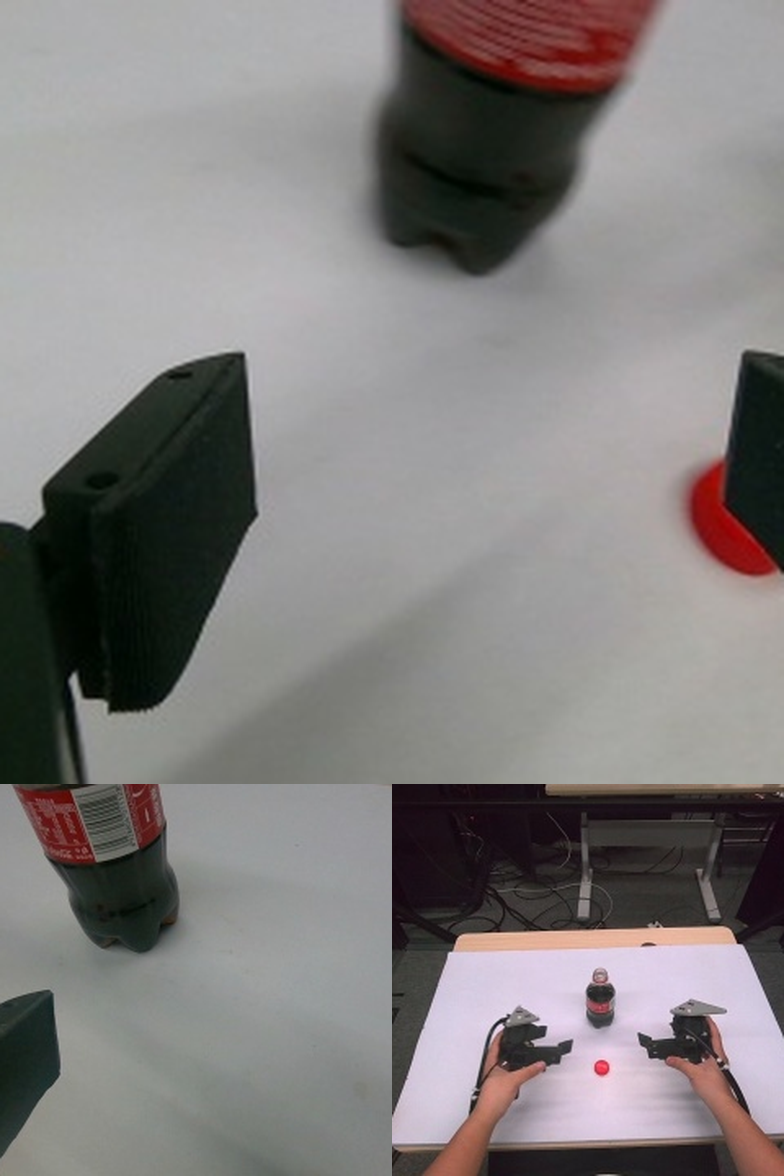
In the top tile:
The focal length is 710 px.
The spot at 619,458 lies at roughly 18.8 centimeters from the camera.
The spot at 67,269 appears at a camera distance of 19.0 centimeters.
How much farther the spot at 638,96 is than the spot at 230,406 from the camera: 19.4 centimeters.
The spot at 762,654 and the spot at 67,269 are 20.0 centimeters apart.
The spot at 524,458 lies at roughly 18.3 centimeters from the camera.
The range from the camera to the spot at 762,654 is 16.4 centimeters.
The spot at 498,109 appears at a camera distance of 16.8 centimeters.
